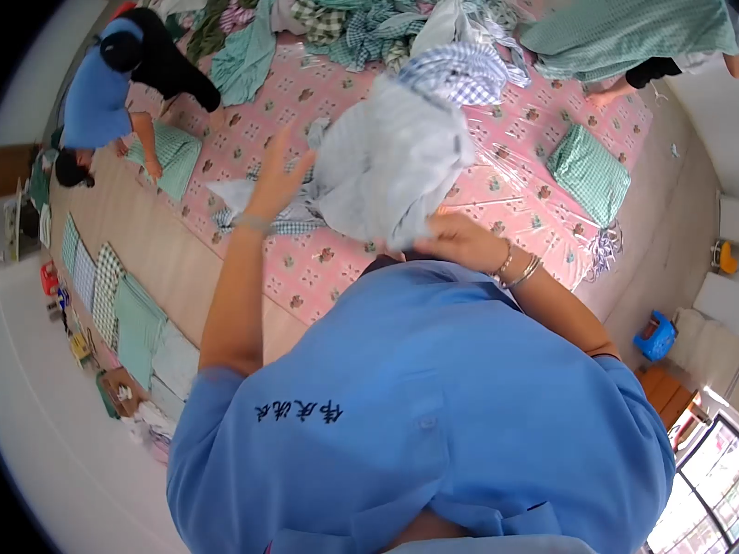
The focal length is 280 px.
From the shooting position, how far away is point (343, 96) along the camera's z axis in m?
1.168

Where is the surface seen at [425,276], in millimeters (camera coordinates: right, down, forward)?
(80, 0, 400)

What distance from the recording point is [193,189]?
135.0 cm

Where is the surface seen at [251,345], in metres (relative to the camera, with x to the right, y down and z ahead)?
(-0.155, 0.087, 0.337)

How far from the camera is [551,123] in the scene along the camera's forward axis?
108.5 centimetres

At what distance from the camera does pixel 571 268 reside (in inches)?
48.66

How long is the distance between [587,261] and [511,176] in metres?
0.662

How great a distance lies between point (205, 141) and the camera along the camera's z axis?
128.1 cm

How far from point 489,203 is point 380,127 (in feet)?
3.252

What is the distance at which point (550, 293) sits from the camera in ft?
0.982

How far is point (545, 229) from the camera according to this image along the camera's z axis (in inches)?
47.33

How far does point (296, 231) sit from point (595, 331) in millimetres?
1282

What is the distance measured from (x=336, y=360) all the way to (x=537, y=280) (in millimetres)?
259

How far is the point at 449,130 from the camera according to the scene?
365 millimetres

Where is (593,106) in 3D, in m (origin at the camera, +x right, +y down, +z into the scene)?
(1.263, -1.009, 1.017)

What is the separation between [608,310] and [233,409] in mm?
2302

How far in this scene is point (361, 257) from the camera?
134.5 cm

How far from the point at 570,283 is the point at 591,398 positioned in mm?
1442
